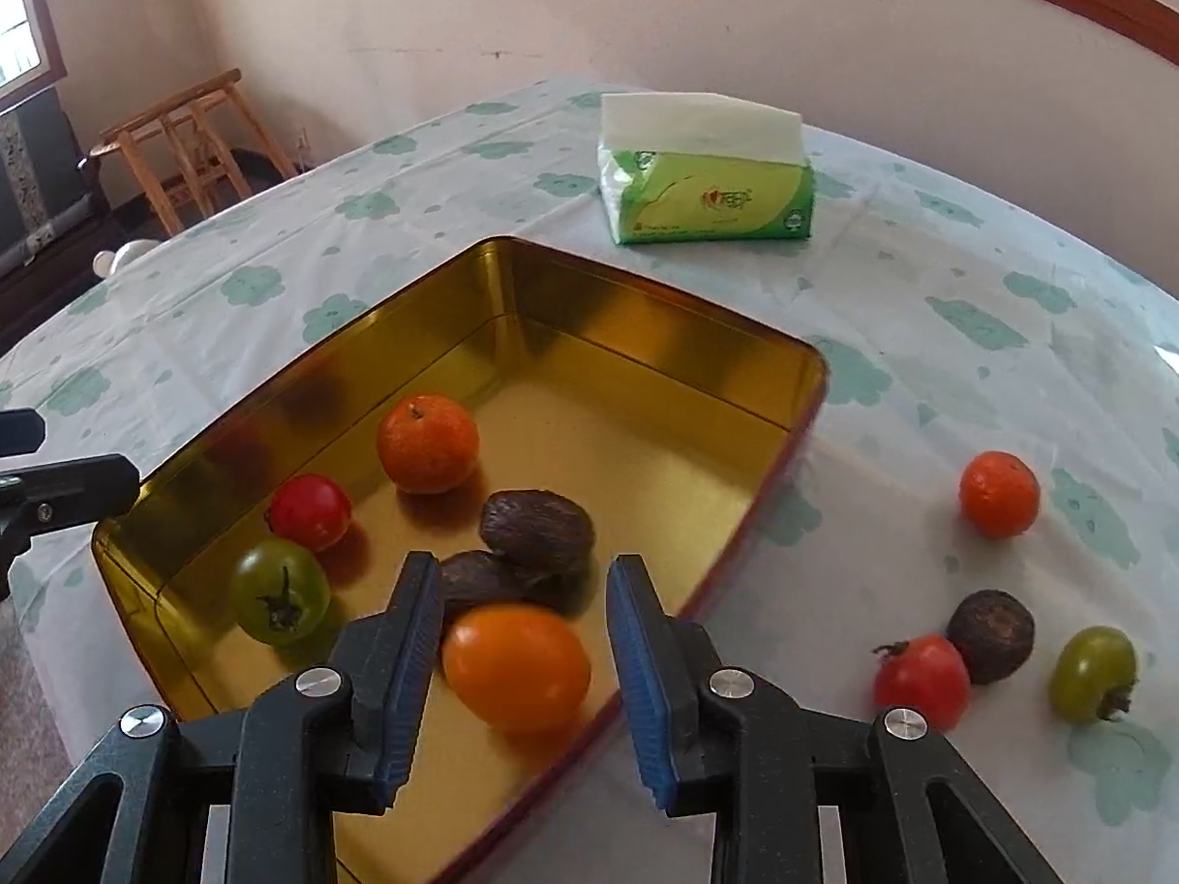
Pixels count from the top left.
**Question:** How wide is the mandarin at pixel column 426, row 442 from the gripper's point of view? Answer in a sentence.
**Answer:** The width across the mandarin at pixel column 426, row 442 works out to 3.9cm.

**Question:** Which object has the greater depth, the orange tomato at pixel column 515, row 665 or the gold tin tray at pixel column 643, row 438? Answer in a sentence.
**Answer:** Between the orange tomato at pixel column 515, row 665 and the gold tin tray at pixel column 643, row 438, the greater distance from the camera belongs to the gold tin tray.

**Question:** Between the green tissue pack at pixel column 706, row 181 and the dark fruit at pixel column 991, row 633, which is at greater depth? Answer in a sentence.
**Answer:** Of the green tissue pack at pixel column 706, row 181 and the dark fruit at pixel column 991, row 633, the one with the larger depth is the green tissue pack.

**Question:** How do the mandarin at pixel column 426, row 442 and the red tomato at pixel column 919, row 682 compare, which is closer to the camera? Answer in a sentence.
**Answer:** Looking at the mandarin at pixel column 426, row 442 and the red tomato at pixel column 919, row 682, what sits nearer the lens is the red tomato.

